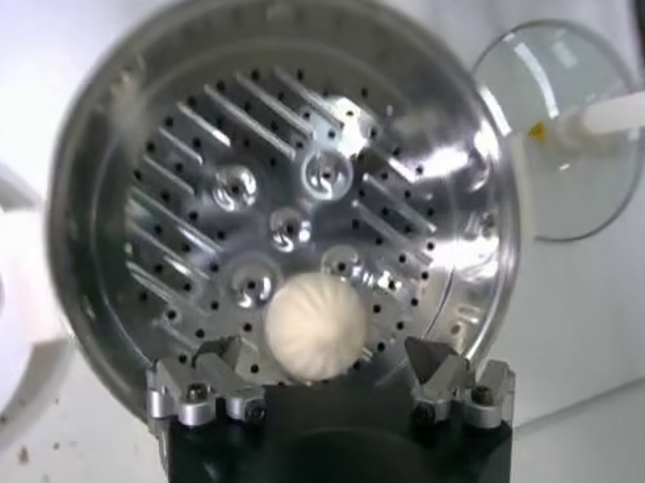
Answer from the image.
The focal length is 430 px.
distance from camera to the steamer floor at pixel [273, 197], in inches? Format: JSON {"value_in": 12.9}
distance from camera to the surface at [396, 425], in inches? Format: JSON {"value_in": 5.8}
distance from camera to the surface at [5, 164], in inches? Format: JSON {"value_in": 16.1}
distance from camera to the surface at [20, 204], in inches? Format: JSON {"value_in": 16.2}
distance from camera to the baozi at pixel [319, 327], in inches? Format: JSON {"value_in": 11.9}
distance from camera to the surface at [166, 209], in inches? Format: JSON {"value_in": 12.2}
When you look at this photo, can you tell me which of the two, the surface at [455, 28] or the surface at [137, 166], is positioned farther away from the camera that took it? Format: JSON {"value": "surface at [455, 28]"}
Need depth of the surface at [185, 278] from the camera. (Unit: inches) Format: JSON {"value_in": 12.3}
